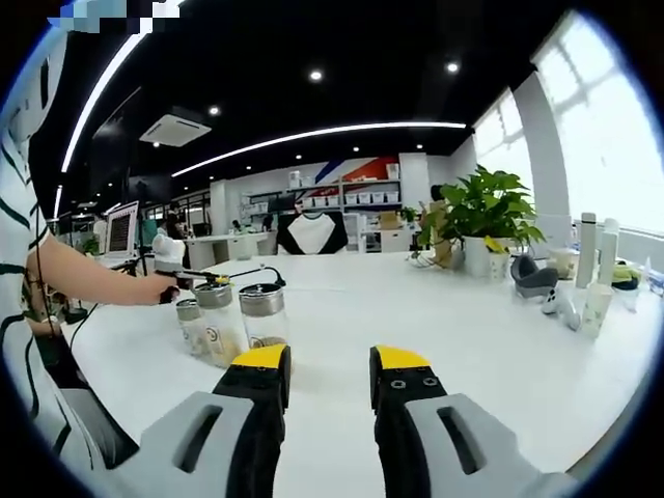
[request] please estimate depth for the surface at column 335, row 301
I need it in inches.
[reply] around 20 inches
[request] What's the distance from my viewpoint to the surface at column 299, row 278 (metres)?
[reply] around 0.75 metres
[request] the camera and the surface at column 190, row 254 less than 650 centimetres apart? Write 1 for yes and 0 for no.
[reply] 1
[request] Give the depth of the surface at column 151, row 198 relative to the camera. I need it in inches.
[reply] around 63 inches
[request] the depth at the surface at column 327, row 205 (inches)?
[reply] around 205 inches
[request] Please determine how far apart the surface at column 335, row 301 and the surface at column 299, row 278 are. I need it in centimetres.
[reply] around 26 centimetres
